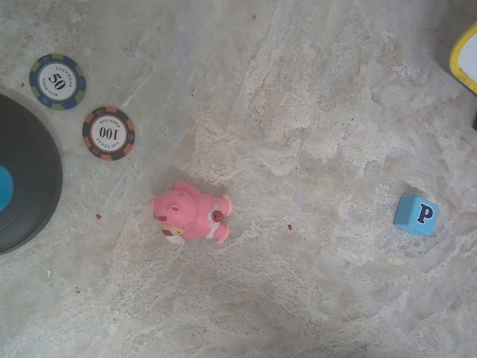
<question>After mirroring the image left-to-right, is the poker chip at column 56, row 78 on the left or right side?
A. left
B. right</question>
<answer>B. right</answer>
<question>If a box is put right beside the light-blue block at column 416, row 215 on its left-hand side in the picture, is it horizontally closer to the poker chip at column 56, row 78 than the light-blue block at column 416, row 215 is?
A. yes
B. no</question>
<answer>A. yes</answer>
